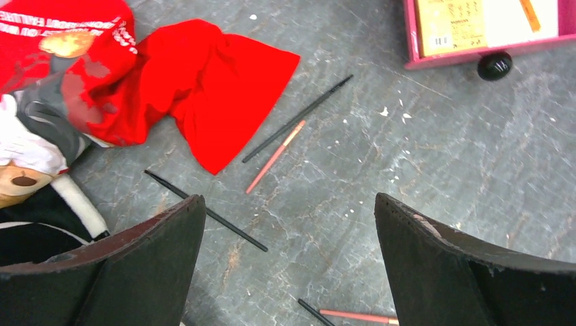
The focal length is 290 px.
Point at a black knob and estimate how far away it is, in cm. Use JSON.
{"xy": [494, 64], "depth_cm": 29.1}
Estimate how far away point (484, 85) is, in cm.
33.4
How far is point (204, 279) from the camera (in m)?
0.306
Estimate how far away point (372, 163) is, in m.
0.323
